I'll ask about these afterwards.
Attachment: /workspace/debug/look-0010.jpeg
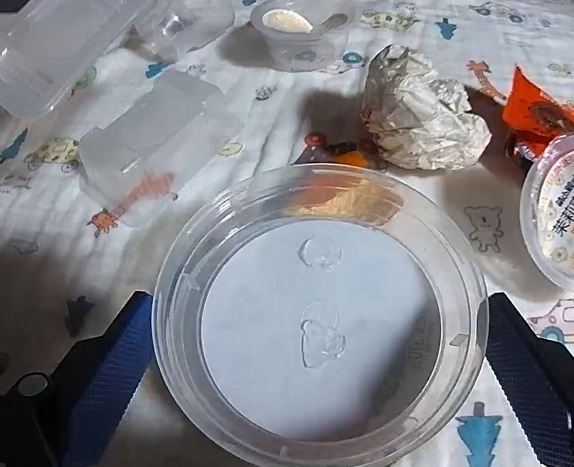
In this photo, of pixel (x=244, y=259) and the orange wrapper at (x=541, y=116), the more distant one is the orange wrapper at (x=541, y=116).
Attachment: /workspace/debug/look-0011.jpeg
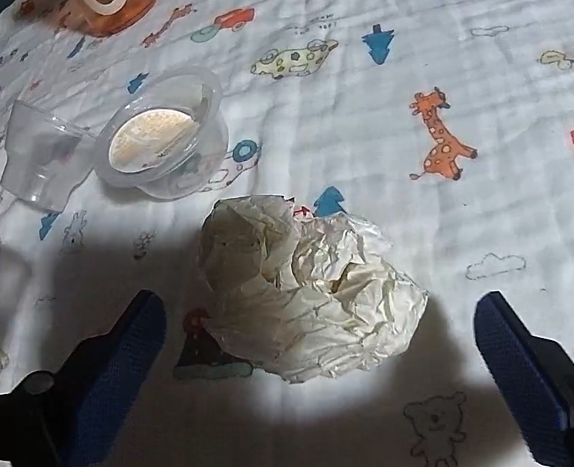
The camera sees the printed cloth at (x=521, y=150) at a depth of 149 mm.
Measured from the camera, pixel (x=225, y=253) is 107 mm away.
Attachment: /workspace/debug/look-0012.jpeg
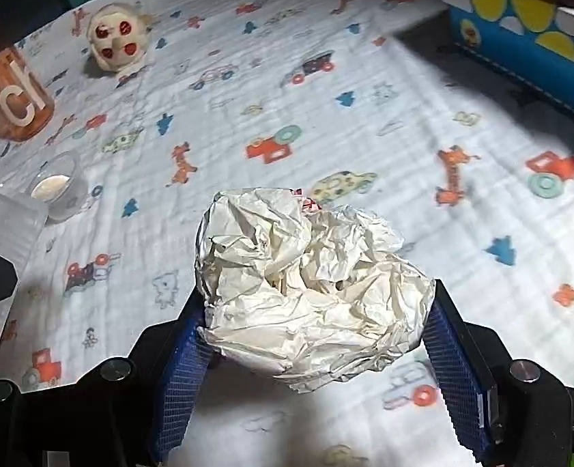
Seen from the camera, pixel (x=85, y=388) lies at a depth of 74 mm.
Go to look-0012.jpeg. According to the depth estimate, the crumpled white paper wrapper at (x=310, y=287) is 96 mm from the camera.
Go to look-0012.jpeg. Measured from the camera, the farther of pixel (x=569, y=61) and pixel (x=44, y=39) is pixel (x=44, y=39).
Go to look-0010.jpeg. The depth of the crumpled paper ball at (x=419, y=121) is 164 mm.
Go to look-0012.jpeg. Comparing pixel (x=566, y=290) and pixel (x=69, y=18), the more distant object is pixel (x=69, y=18).
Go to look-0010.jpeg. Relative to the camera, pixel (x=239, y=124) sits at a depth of 229 mm.
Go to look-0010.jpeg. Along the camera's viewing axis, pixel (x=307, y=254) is 128 mm out.
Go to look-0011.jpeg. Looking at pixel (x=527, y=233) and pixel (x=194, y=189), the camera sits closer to pixel (x=527, y=233).
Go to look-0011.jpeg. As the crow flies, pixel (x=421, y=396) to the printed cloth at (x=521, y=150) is 103 mm.
